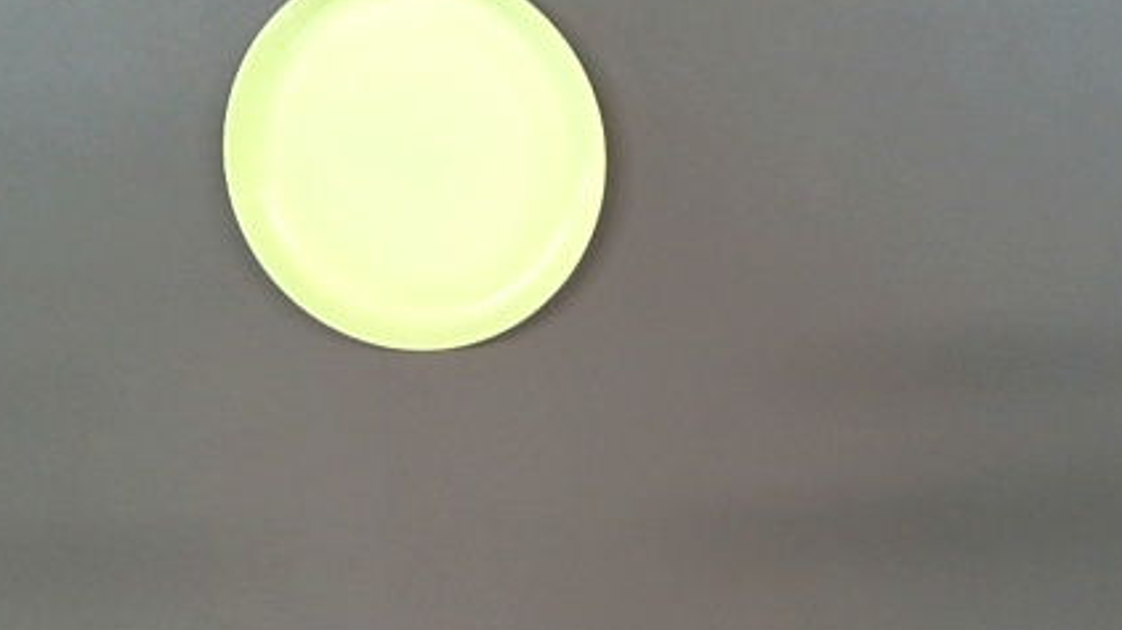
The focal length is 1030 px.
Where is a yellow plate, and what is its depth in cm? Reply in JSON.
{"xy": [418, 155], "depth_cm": 50.9}
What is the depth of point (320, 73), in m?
0.496
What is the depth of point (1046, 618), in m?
0.595
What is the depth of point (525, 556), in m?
0.582
